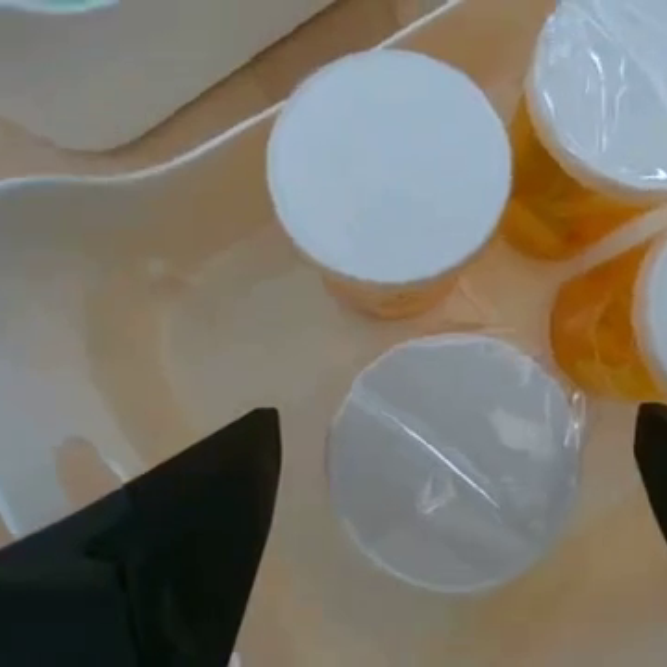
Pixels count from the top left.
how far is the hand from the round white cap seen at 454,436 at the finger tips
0.3 centimetres.

